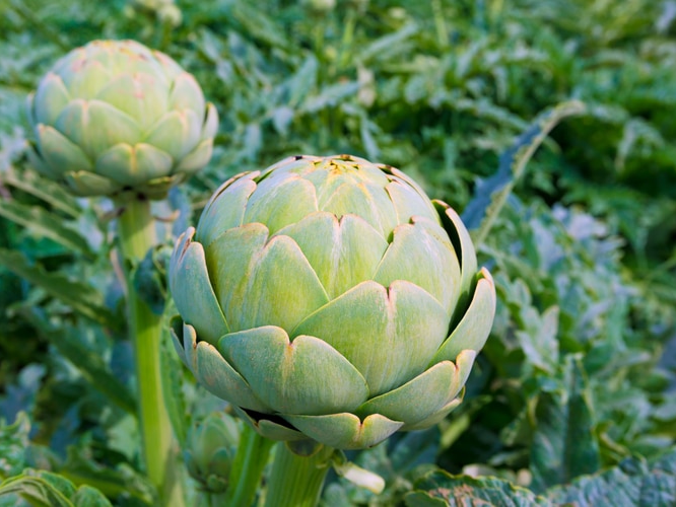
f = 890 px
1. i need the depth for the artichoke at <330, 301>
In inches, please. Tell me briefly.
Its depth is about 11.3 inches.
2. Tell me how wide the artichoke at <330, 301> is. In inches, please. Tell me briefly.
Something like 4.1 inches.
